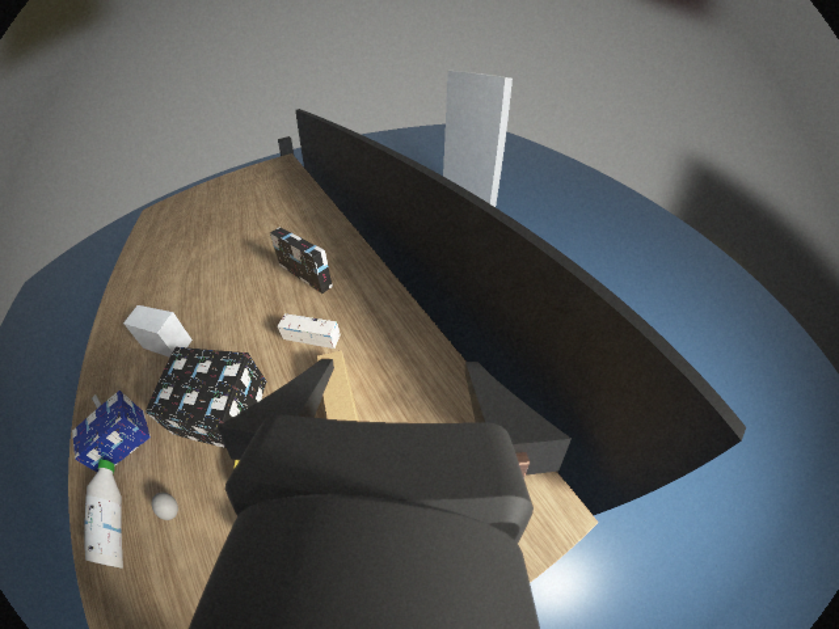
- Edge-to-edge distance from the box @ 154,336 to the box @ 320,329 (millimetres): 204
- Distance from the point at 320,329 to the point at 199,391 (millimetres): 207
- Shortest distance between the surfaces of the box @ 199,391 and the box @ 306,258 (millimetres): 204
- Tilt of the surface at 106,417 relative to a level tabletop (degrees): 0
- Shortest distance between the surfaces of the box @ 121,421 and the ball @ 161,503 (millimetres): 115
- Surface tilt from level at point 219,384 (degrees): 0
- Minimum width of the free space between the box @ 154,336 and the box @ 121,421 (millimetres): 119
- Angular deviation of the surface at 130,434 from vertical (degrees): 0
